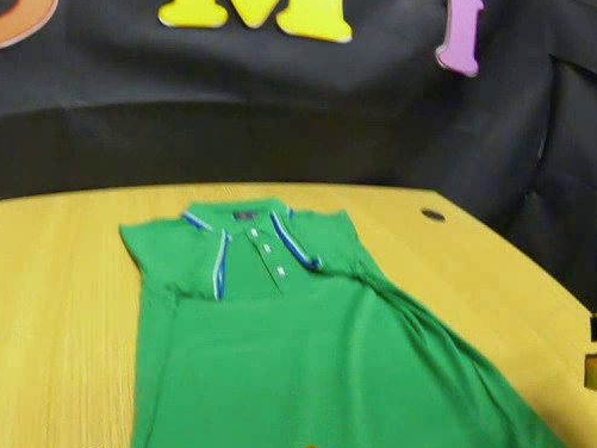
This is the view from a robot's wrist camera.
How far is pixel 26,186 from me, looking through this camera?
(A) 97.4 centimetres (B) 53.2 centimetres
(B) 53.2 centimetres
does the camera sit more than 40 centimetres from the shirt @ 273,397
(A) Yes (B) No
(B) No
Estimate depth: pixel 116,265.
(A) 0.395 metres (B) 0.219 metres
(A) 0.395 metres
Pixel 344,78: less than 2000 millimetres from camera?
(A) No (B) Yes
(B) Yes
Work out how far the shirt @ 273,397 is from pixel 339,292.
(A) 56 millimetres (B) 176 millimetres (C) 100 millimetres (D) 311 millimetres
(B) 176 millimetres
